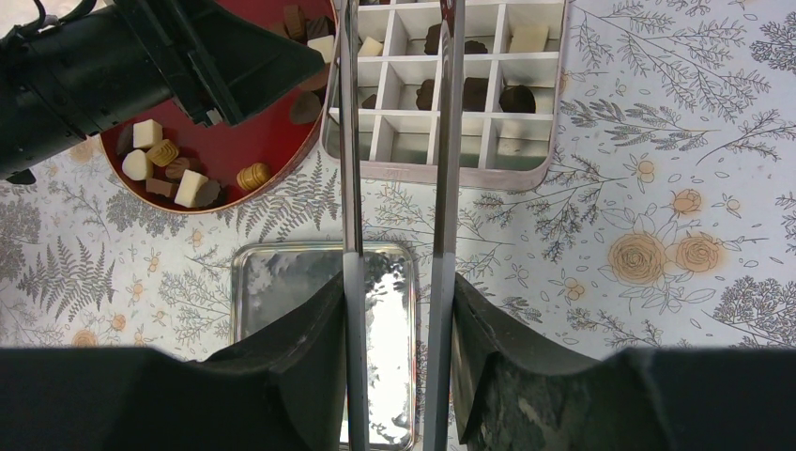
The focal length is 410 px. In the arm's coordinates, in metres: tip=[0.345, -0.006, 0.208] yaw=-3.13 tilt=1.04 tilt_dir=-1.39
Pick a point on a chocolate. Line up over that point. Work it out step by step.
Chocolate: pixel (518, 102)
Going straight down, the gripper lands at: (469, 285)
Gap right in the picture ~ 0.047 m
Gap up in the picture ~ 0.142 m
Picture right, in the arm's axes = (cos(yaw), sin(yaw)) = (cos(-3.13), sin(-3.13)) = (-1.000, -0.012)
Picture up, in the arm's axes = (-sin(yaw), cos(yaw)) = (0.012, -1.000)
Move = gap right * picture right + gap up * picture up = 0.047 * (-1.000, -0.012) + 0.142 * (0.012, -1.000) = (-0.045, -0.143) m
New position = tip + move = (0.345, -0.006) + (-0.045, -0.143) = (0.300, -0.149) m
Distance to move = sqrt((-0.045)**2 + (-0.143)**2) = 0.150 m
Lined up before the move (within 0.02 m)? 0.150 >= 0.02, so no
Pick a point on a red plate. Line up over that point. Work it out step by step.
Red plate: pixel (269, 141)
Going straight down, the gripper lands at: (469, 285)
Gap right in the picture ~ -0.194 m
Gap up in the picture ~ 0.144 m
Picture right, in the arm's axes = (cos(yaw), sin(yaw)) = (cos(-3.13), sin(-3.13)) = (-1.000, -0.012)
Picture up, in the arm's axes = (-sin(yaw), cos(yaw)) = (0.012, -1.000)
Move = gap right * picture right + gap up * picture up = -0.194 * (-1.000, -0.012) + 0.144 * (0.012, -1.000) = (0.196, -0.142) m
New position = tip + move = (0.345, -0.006) + (0.196, -0.142) = (0.541, -0.148) m
Distance to move = sqrt(0.196**2 + (-0.142)**2) = 0.242 m
Lined up before the move (within 0.02 m)? 0.242 >= 0.02, so no
